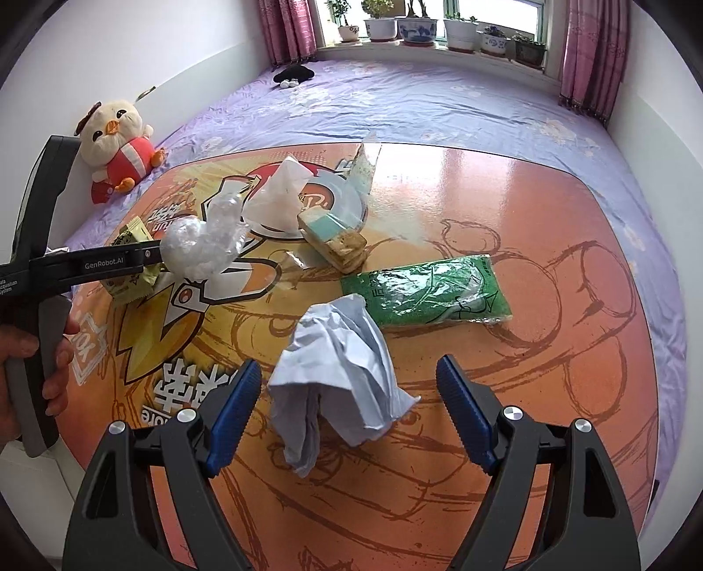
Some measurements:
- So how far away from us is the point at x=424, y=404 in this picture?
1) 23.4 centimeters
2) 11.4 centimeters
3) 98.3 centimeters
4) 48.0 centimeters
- 2) 11.4 centimeters
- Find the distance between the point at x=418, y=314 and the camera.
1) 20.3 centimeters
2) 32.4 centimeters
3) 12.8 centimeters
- 3) 12.8 centimeters
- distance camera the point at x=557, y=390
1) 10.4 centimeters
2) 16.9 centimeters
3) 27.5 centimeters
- 1) 10.4 centimeters
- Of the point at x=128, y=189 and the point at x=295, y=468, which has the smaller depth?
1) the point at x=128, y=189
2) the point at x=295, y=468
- 2) the point at x=295, y=468
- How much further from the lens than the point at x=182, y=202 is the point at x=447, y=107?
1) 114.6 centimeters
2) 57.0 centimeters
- 2) 57.0 centimeters
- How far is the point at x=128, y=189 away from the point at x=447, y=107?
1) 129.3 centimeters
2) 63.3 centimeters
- 1) 129.3 centimeters
